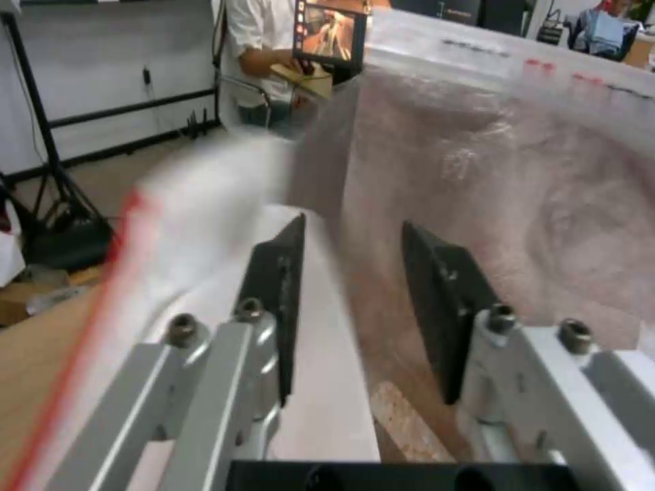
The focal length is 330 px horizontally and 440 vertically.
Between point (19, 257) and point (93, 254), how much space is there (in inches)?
12.59

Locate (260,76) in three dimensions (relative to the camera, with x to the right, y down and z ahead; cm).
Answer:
(-31.9, -62.1, 161.1)

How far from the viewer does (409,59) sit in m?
0.250

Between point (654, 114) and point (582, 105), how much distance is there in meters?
0.035

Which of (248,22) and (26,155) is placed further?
(26,155)

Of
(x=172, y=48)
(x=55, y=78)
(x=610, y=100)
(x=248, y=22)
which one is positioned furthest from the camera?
(x=172, y=48)

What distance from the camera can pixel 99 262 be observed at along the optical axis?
170.9 centimetres

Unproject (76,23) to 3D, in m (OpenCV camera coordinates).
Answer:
(-1.544, -1.033, 2.028)

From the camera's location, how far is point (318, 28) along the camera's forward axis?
1110 mm

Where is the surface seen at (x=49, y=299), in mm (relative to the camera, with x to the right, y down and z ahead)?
(-1108, 159, 1310)

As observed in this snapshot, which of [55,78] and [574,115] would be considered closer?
[574,115]

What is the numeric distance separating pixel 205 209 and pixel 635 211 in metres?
0.251

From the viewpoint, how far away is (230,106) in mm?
1796

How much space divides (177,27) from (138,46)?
30.3 centimetres

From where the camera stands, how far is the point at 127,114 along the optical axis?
7.876ft

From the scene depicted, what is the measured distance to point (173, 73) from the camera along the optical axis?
254.1 cm

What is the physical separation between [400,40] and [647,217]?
0.177 metres

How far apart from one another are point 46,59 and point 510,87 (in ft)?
8.696

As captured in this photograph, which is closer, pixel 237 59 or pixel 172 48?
pixel 237 59

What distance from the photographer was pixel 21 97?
197.0cm

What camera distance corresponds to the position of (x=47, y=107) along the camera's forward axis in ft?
6.792

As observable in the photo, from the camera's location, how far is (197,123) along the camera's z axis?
2.790 m

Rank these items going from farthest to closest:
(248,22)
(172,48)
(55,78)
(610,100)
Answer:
(172,48) → (55,78) → (248,22) → (610,100)
